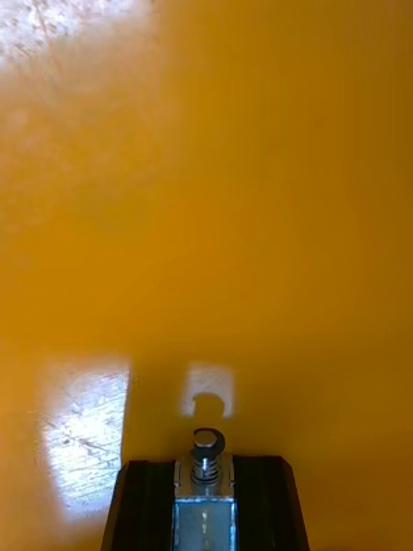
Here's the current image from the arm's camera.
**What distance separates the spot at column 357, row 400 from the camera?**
0.092 meters

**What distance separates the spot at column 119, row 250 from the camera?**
0.078 meters

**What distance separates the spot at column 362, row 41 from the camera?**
0.064 meters

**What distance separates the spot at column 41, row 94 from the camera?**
0.067 meters

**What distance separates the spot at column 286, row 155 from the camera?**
0.072 meters

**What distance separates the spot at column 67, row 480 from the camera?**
0.101 meters

